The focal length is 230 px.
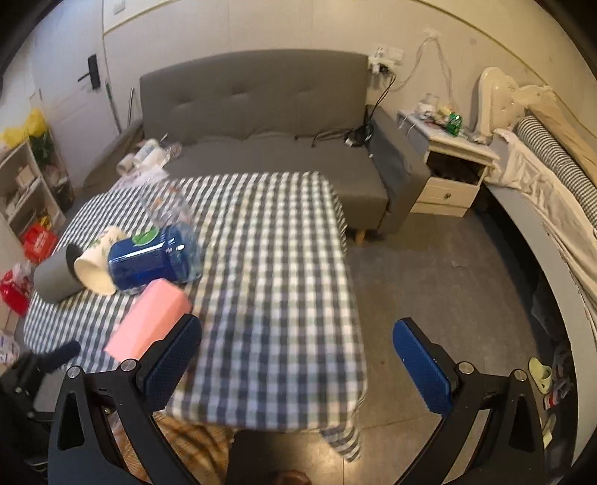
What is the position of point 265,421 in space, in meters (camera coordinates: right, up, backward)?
(-0.030, -0.156, -0.166)

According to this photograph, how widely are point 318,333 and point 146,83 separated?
1.38 meters

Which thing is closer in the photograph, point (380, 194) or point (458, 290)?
point (380, 194)

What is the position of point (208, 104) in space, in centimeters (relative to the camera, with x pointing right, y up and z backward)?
(-43.5, 71.2, -89.0)

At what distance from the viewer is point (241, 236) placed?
313 millimetres

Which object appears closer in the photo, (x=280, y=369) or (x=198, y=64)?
(x=280, y=369)

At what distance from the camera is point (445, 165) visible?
3.331 ft

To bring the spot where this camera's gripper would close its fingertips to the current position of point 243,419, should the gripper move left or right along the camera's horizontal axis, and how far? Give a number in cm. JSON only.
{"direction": "left", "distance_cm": 5.1}

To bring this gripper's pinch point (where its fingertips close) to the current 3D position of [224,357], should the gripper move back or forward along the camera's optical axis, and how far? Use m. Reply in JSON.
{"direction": "forward", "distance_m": 0.076}

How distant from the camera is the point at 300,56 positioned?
758mm

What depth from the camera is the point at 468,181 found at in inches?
38.40

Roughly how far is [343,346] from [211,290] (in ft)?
0.53

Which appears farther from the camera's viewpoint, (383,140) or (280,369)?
(383,140)

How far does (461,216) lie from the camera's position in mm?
1139

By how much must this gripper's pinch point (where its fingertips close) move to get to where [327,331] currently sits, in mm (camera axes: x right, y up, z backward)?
(29, -48, -99)

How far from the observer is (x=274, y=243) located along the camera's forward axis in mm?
305

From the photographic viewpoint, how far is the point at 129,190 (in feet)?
1.31

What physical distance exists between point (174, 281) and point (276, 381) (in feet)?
0.50

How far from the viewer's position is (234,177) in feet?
1.32

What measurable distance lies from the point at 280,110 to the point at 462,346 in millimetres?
1278

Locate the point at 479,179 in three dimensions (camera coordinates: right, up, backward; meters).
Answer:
(1.001, 0.394, -0.932)

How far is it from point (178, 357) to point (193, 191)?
14.41 inches

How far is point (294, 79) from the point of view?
32.78 inches

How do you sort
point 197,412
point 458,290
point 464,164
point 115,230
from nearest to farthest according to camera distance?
point 197,412
point 115,230
point 458,290
point 464,164

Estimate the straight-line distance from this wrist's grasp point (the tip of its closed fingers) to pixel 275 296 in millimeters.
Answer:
129

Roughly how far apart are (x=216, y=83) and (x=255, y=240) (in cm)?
99.5

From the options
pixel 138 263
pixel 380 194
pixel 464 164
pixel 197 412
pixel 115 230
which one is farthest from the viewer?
pixel 464 164
